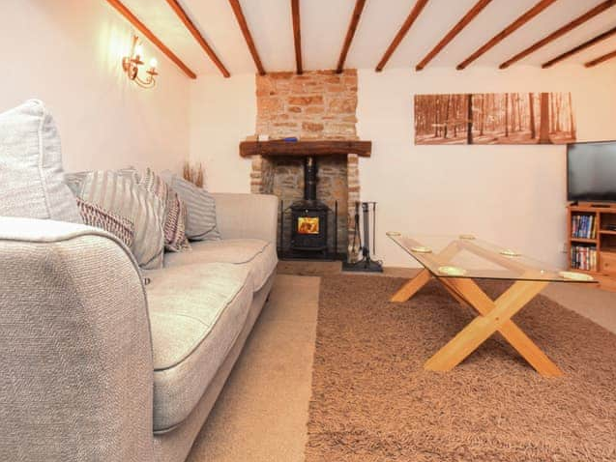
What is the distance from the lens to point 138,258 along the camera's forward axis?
143cm

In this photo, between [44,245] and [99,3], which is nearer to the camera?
[44,245]

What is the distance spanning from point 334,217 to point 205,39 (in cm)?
240

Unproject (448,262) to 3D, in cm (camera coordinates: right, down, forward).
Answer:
(75, 17, 173)

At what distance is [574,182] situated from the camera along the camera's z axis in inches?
132

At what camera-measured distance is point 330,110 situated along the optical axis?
3.96m

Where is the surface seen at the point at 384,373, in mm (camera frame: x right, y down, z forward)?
(337, 629, 1428)

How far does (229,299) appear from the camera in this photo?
1.06m

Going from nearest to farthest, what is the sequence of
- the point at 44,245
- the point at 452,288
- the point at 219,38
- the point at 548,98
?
the point at 44,245
the point at 452,288
the point at 219,38
the point at 548,98

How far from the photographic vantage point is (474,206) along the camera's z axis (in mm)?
3819

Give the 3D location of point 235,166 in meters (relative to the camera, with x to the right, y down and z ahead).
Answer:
(-0.91, -0.81, 4.07)

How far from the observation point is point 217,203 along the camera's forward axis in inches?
93.9

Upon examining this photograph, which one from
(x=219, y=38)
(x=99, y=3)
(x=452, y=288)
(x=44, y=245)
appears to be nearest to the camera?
(x=44, y=245)

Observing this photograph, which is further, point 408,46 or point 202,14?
point 408,46

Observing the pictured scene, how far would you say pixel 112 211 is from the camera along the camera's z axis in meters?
1.37

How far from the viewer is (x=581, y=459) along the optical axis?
3.17ft

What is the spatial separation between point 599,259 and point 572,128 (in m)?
1.56

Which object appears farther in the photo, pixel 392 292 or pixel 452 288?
pixel 392 292

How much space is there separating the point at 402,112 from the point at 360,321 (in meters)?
2.83

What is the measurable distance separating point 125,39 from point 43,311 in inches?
121

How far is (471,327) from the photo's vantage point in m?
1.46

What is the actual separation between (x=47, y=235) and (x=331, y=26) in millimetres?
3098

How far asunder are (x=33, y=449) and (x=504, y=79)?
4.68 meters
